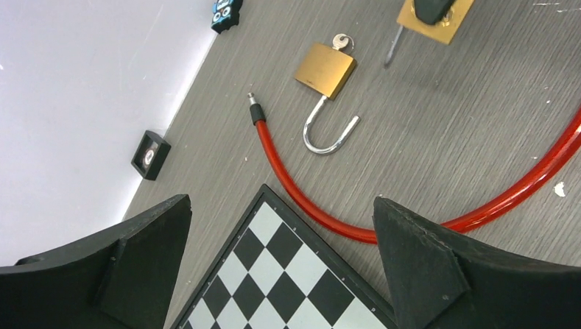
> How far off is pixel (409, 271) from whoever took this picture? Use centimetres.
10.9 cm
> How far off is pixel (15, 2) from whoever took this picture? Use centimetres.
38.9 cm
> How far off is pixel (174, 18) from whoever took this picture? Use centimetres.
51.6 cm
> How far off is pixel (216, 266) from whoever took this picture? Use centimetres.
38.1 cm
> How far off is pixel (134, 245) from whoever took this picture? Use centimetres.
9.4 cm
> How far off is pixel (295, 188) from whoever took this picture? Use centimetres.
35.6 cm
